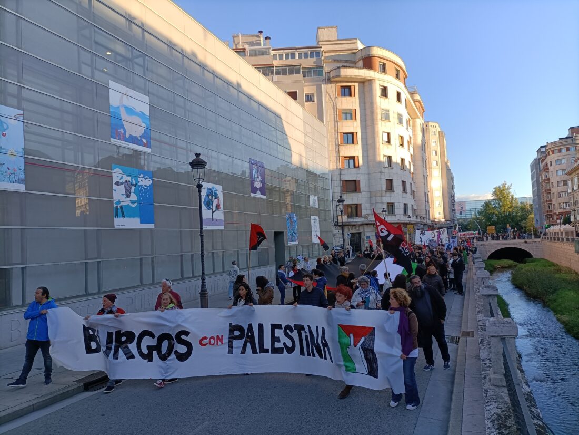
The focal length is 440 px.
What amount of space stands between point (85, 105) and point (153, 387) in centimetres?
1121

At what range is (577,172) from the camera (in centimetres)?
6800

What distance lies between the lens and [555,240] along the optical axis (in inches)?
1905

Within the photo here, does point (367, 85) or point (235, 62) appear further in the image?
point (367, 85)

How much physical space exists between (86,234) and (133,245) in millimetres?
2490

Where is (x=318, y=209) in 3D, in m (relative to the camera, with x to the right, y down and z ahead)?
(2.70, -0.79, 41.16)

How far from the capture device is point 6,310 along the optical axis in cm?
1154

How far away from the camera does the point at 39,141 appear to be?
523 inches

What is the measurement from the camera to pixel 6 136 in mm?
12148

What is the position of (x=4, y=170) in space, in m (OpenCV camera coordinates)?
(-7.81, -1.28, 11.97)

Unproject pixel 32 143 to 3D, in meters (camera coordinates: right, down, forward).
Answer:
(-7.67, -2.22, 13.05)

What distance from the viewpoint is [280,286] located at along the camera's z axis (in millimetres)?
17312

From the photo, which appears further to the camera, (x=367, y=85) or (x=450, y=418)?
(x=367, y=85)

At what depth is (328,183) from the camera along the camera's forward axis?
44812mm

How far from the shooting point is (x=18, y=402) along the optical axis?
267 inches

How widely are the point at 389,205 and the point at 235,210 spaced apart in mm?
35862

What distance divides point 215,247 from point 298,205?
1422 centimetres

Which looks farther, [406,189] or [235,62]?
[406,189]

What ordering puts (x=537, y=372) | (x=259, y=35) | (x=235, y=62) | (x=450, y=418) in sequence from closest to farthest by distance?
(x=450, y=418), (x=537, y=372), (x=235, y=62), (x=259, y=35)

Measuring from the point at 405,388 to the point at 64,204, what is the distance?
12099 mm

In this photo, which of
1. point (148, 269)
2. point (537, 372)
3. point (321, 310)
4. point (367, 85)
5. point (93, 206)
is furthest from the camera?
point (367, 85)

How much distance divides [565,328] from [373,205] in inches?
1641

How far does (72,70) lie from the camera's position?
14.7 metres
